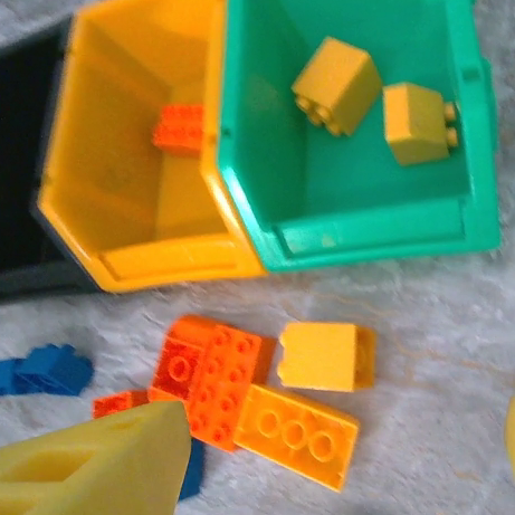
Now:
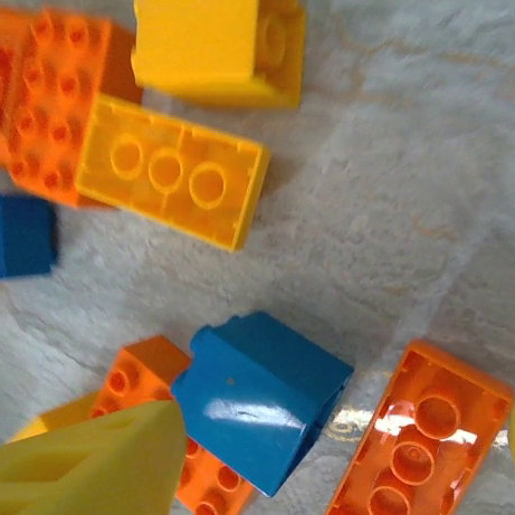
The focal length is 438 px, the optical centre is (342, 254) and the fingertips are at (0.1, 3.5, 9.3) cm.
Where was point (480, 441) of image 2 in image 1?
out of view
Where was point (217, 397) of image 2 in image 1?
out of view
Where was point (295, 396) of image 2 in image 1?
out of view
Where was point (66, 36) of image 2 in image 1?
[233, 346]
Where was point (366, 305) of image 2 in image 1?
out of view
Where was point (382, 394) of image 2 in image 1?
out of view
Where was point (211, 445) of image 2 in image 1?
out of view
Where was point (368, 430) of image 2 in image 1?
out of view
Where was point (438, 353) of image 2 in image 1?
out of view
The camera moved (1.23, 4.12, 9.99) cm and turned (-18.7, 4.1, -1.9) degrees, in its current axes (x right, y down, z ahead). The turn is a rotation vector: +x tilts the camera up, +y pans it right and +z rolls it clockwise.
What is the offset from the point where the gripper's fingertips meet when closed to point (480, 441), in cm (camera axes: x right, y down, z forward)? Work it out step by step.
In image 1: out of view, so can't triangulate
Depth ~ 12.0 cm
Right of the camera = (x - centre x) * depth / focal length = (480 - 342) * 12.0 / 438 = 3.8 cm
Down from the camera = (y - centre y) * depth / focal length = (441 - 254) * 12.0 / 438 = 5.1 cm
Offset = (right, down, depth) - fingertips = (3.8, 5.1, 12.0) - (0.1, 3.5, 9.3) = (3.7, 1.6, 2.7) cm
Between the fingers? no
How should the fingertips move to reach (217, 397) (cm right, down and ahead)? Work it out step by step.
In image 1: out of view, so can't triangulate
Depth ~ 12.1 cm
Right of the camera = (x - centre x) * depth / focal length = (217 - 342) * 12.1 / 438 = -3.5 cm
Down from the camera = (y - centre y) * depth / focal length = (397 - 254) * 12.1 / 438 = 4.0 cm
Offset = (right, down, depth) - fingertips = (-3.5, 4.0, 12.1) - (0.1, 3.5, 9.3) = (-3.6, 0.5, 2.8) cm
Between the fingers? no
